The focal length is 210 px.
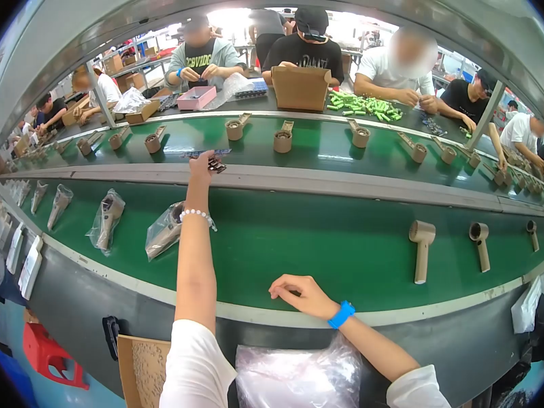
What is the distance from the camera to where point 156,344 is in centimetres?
32.5

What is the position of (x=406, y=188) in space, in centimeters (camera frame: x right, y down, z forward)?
(42.2, -4.8, 55.5)

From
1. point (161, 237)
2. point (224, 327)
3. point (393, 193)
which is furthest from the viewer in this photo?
point (393, 193)

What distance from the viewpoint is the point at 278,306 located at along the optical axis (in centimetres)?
36.0

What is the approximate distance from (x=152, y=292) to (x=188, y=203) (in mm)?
238

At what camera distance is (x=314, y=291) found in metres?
0.347

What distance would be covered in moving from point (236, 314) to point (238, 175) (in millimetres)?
378

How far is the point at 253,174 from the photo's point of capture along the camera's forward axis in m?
0.597

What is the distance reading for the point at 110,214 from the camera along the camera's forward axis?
0.481 metres

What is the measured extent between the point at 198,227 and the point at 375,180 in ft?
1.631

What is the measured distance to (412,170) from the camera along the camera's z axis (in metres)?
0.706

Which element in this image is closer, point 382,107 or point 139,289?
point 139,289

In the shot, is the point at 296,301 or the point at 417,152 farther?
the point at 417,152

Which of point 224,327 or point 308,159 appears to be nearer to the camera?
point 224,327

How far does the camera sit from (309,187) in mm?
571

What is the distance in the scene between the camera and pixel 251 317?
36.7 cm

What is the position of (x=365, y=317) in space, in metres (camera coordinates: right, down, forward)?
(0.183, 0.226, 0.338)

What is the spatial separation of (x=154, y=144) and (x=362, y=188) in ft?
2.502

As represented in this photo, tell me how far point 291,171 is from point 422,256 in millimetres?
423

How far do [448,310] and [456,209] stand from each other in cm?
36.9

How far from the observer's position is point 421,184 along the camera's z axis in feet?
1.852

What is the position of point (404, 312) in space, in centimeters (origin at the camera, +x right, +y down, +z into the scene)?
(29.1, 24.3, 34.6)

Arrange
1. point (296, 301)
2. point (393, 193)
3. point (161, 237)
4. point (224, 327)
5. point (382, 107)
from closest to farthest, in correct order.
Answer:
point (296, 301) → point (224, 327) → point (161, 237) → point (393, 193) → point (382, 107)
